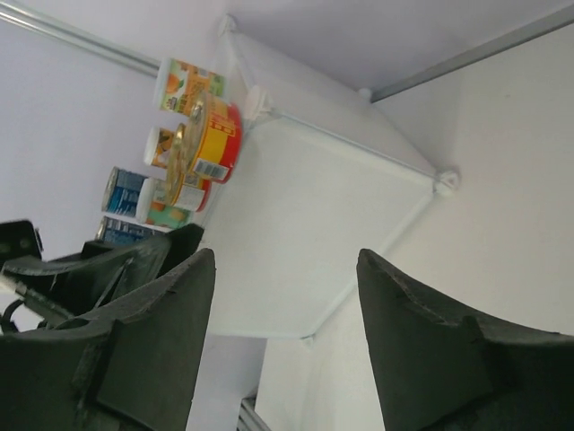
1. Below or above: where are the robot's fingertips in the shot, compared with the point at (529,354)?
The robot's fingertips appear above the point at (529,354) in the shot.
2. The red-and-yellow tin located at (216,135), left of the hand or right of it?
From what I can see, left.
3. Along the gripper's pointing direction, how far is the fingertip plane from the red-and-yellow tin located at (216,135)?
Roughly 191 millimetres ahead of the tips.
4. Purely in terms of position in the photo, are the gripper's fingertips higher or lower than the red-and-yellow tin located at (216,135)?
In the photo, the gripper's fingertips appear lower than the red-and-yellow tin located at (216,135).
